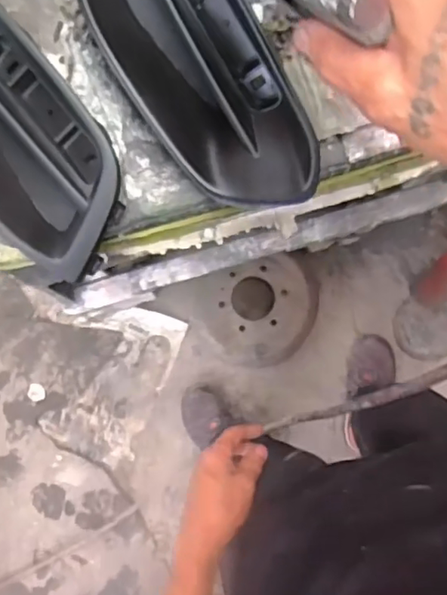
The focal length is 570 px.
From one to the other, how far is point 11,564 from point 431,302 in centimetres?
114.9

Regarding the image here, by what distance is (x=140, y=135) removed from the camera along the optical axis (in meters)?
0.57

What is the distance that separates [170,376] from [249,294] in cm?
27.2

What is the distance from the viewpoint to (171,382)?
4.351 ft

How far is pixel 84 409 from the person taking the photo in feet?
4.35

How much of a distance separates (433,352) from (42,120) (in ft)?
3.36

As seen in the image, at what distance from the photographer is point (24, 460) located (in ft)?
4.30

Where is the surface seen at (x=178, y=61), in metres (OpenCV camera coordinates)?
(-0.044, -0.228, 0.570)

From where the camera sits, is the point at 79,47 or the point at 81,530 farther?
the point at 81,530

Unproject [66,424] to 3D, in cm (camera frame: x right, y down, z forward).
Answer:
(-37.4, 30.3, 132.1)

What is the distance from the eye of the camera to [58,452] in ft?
4.32

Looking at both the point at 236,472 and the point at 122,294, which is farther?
the point at 122,294

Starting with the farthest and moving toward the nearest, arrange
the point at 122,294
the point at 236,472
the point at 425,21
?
the point at 122,294, the point at 236,472, the point at 425,21

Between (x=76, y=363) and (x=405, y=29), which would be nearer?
(x=405, y=29)

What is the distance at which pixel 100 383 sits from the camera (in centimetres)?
133.0

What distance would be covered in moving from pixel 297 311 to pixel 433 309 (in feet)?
0.97

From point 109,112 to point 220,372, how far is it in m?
0.78

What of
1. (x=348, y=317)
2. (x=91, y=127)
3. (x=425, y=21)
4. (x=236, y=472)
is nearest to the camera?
(x=425, y=21)

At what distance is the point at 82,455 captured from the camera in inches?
52.00

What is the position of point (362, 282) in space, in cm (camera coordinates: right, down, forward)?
(30.7, -3.1, 129.0)

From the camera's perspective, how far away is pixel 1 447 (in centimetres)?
131.3

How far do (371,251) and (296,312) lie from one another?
208mm

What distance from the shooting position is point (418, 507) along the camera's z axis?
0.33 m
